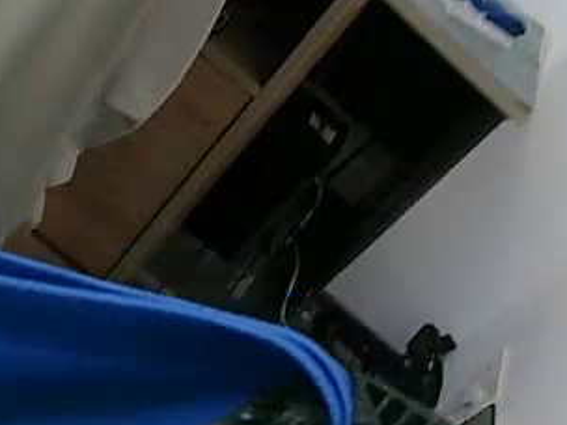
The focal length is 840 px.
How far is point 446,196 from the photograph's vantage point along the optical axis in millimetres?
1558

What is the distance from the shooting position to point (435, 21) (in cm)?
118.3

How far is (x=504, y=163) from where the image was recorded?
59.38 inches

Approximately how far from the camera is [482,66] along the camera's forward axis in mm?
1200

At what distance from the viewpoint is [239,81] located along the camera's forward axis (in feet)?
3.375

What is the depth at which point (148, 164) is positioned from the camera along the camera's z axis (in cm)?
112.2

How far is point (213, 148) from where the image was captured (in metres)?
1.085

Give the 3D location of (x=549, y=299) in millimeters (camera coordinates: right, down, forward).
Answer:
(371, 121, 1147)

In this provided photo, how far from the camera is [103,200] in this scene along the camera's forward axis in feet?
3.812

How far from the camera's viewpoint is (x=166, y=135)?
3.581 ft
